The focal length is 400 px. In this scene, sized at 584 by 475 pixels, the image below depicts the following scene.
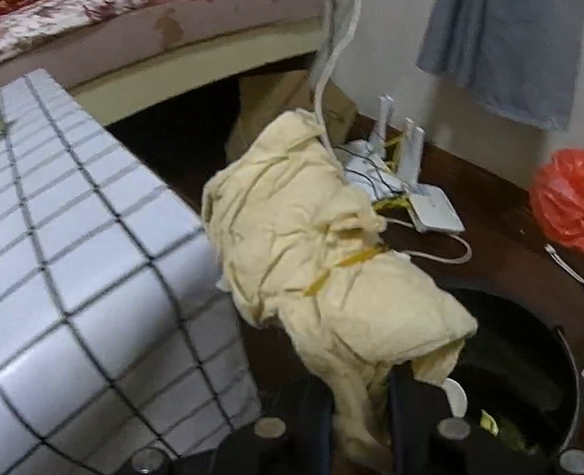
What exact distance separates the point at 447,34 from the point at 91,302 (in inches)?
26.69

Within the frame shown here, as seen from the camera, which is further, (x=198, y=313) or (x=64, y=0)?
(x=64, y=0)

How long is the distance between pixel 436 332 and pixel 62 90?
0.443m

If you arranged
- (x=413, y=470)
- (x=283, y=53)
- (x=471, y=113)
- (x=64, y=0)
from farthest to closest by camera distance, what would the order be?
(x=283, y=53)
(x=471, y=113)
(x=64, y=0)
(x=413, y=470)

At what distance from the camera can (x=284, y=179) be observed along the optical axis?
12.2 cm

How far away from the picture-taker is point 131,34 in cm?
62.2

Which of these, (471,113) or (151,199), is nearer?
(151,199)

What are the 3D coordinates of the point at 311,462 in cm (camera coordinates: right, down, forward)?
(0.2, 4.5, 7.2)

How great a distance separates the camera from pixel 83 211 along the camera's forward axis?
0.199 metres

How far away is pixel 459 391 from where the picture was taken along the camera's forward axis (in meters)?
0.458

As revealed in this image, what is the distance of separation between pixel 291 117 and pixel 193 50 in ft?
2.386

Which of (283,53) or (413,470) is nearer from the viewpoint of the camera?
(413,470)

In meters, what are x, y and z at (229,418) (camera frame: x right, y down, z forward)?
(-0.048, 0.128, 0.264)

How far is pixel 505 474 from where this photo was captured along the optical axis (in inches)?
2.16

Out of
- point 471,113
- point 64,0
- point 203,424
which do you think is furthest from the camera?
point 471,113

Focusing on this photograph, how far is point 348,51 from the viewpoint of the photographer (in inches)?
38.95

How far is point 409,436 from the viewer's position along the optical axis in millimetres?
73

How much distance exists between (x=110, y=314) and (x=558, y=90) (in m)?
0.644

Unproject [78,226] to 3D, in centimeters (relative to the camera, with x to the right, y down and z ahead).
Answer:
(-11.3, -0.6, 18.9)

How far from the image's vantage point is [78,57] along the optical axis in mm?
574

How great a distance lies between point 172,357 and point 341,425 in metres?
0.124

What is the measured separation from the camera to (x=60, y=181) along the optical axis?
0.741 feet

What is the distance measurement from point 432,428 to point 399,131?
100.3 centimetres
